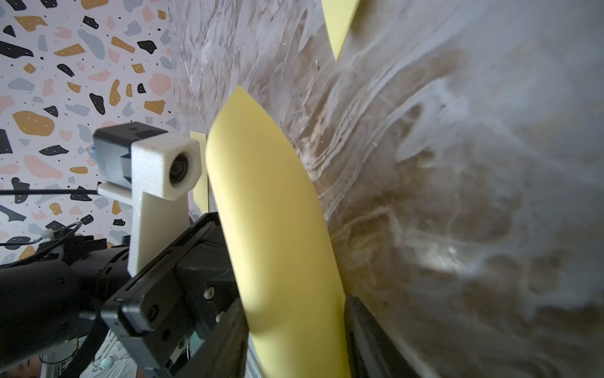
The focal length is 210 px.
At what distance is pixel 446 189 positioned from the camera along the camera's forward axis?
7.5 cm

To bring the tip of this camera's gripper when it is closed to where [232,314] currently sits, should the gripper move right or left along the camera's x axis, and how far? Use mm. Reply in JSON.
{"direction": "left", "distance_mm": 25}

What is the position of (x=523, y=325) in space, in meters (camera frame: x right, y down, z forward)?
(0.066, 0.038, 0.062)

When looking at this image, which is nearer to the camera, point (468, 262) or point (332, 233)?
point (468, 262)

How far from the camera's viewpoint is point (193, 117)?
0.420 m

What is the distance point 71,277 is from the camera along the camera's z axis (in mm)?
150

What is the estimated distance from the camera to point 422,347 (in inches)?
3.42

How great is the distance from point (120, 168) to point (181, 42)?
0.470 m

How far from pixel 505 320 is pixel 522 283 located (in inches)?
0.50

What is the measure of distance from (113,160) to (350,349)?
143 mm

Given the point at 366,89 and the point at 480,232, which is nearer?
the point at 480,232

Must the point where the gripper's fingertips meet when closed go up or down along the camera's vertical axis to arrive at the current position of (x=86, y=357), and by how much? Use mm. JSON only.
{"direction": "down", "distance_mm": 49}

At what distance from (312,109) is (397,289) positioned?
10.1cm

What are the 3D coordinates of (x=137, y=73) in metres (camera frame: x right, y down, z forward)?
(-0.457, -0.302, 0.600)

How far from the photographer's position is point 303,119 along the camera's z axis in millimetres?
139

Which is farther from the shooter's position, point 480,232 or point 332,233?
point 332,233

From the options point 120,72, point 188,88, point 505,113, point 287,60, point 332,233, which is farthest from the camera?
point 120,72

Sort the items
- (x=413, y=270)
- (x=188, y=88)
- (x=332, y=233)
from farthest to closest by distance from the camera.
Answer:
(x=188, y=88) → (x=332, y=233) → (x=413, y=270)

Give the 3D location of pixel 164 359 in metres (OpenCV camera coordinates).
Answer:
(-0.080, 0.095, 0.126)

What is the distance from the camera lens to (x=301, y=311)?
0.075 metres

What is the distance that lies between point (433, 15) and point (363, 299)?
0.117 metres

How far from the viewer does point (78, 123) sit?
0.556 meters

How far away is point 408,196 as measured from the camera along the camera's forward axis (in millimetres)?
87

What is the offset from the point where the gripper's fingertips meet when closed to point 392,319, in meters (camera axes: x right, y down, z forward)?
(0.043, 0.006, 0.002)

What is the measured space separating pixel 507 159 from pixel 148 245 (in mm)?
177

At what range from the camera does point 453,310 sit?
0.251 feet

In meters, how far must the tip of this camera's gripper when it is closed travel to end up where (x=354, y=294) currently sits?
0.036
